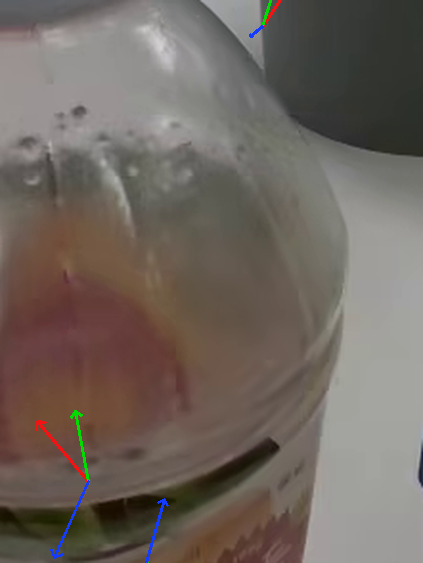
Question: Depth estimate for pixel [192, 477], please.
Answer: approximately 8 centimetres

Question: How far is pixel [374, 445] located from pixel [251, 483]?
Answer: approximately 17 centimetres

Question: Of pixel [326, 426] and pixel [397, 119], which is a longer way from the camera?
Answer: pixel [397, 119]

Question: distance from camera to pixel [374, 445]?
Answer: approximately 25 centimetres

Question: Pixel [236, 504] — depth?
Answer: approximately 9 centimetres

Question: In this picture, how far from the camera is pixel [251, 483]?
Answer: approximately 9 centimetres

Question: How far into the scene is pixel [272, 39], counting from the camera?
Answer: approximately 38 centimetres

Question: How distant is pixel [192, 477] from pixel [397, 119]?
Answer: approximately 31 centimetres

